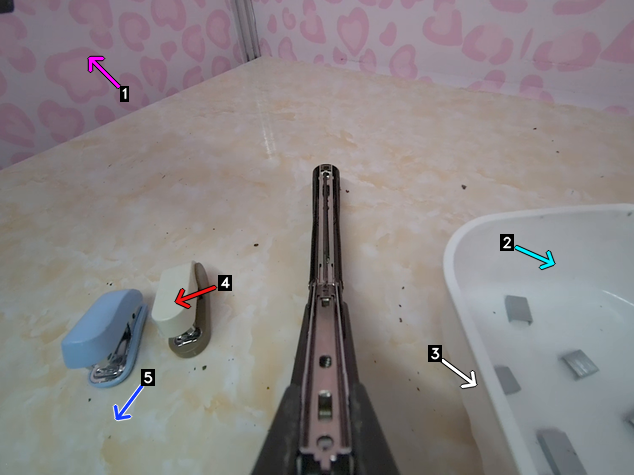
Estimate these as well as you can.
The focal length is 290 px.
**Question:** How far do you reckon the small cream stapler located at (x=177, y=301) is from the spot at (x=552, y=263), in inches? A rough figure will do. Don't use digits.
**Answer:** Ten inches

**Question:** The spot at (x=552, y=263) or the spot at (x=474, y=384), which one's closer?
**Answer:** The spot at (x=474, y=384)

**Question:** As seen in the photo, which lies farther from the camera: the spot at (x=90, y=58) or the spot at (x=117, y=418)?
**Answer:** The spot at (x=90, y=58)

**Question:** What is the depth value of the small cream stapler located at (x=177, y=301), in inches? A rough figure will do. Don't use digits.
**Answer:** Seven inches

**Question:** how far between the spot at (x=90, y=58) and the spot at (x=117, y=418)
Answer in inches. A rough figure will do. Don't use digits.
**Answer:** Twenty-three inches

